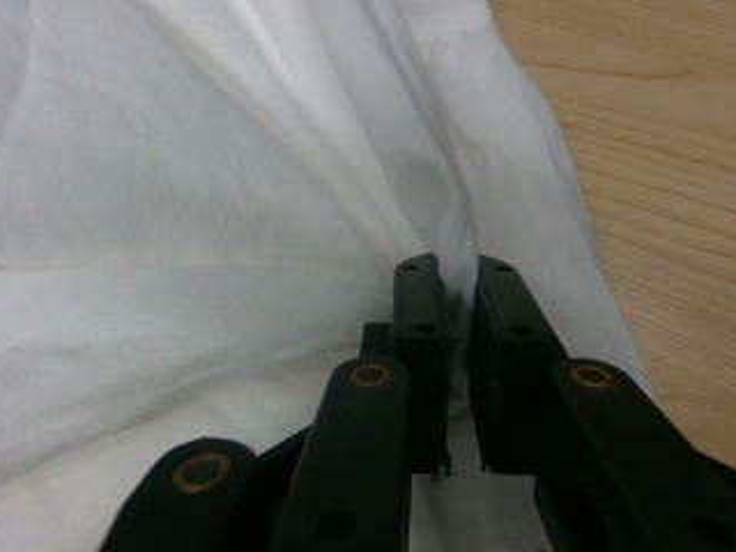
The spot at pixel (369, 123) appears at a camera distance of 12 centimetres.
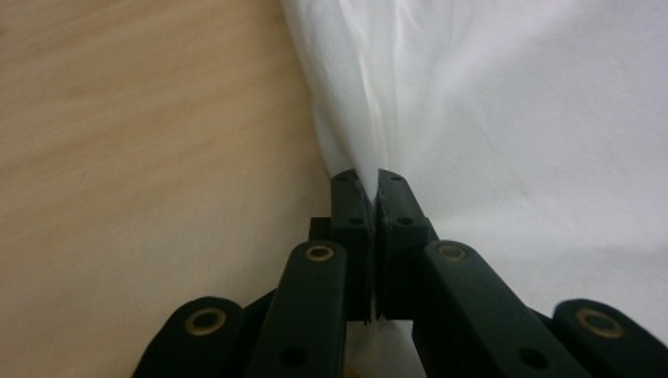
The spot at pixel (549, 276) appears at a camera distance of 11 centimetres.
